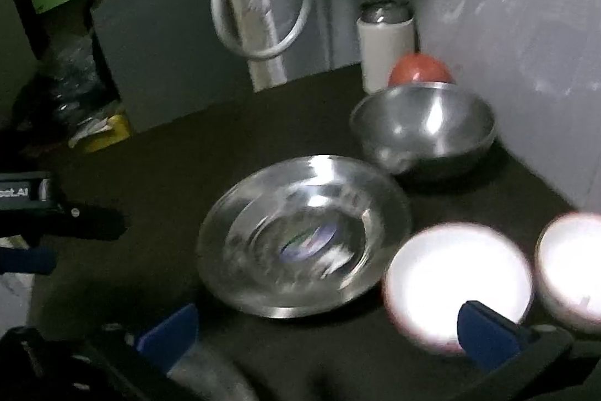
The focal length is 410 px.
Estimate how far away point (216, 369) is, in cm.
21.2
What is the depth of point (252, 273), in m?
0.30
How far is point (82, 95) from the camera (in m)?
1.41
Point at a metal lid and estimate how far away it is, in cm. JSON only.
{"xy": [372, 12], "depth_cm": 43.1}
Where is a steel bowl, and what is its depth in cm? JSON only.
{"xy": [299, 239], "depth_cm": 32.2}
